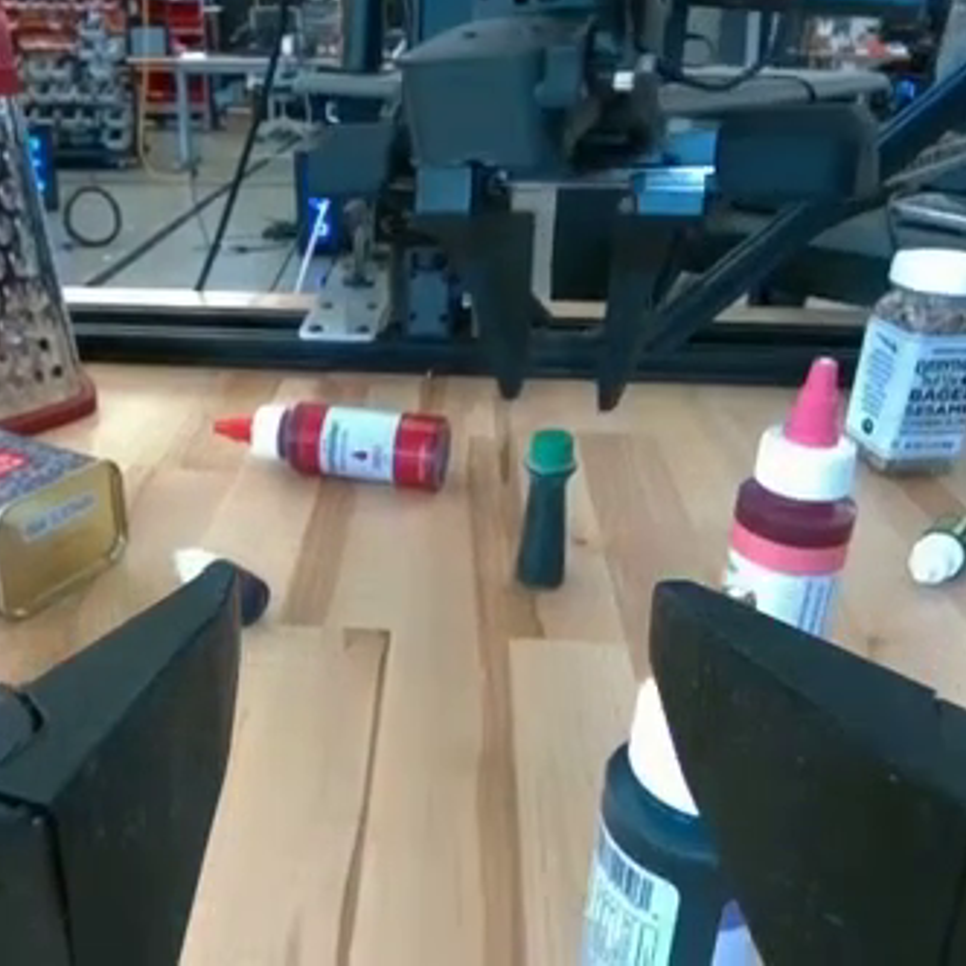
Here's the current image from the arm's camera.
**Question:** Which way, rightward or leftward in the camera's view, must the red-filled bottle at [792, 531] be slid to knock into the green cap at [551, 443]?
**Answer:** Leftward

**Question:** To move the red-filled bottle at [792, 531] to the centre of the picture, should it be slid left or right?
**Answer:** Left

